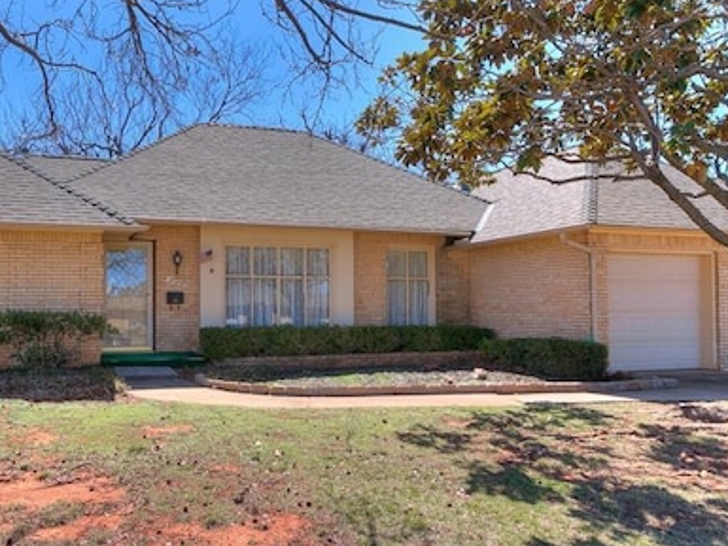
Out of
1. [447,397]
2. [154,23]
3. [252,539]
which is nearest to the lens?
[252,539]

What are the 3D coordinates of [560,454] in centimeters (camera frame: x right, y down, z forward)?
(213, 197, 788)

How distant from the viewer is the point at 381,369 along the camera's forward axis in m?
14.9

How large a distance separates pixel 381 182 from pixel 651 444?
10967 mm

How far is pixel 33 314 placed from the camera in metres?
12.6

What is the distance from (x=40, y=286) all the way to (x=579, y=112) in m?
10.3

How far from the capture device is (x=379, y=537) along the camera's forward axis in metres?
4.99

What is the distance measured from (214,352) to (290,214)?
3.45 m

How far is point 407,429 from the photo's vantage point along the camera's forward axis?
8.80 m

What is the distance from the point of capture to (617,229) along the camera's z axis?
14241mm

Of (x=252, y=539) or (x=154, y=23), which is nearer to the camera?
(x=252, y=539)

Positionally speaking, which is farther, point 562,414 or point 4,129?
point 4,129

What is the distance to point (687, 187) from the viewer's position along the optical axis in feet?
55.6

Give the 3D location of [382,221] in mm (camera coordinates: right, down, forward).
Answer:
(410, -1204, 16252)

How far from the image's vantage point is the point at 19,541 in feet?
14.9

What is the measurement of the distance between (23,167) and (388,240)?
842 cm

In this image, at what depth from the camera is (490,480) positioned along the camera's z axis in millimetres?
6644

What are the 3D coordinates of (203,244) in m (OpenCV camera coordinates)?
(-3.56, -0.63, 15.13)

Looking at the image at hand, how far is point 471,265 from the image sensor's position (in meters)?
18.1

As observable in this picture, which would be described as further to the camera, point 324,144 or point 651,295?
point 324,144

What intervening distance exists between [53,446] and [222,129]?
41.7 feet

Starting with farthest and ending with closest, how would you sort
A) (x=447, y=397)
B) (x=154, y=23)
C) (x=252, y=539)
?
(x=447, y=397) > (x=154, y=23) > (x=252, y=539)

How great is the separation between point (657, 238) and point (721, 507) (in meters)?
9.77
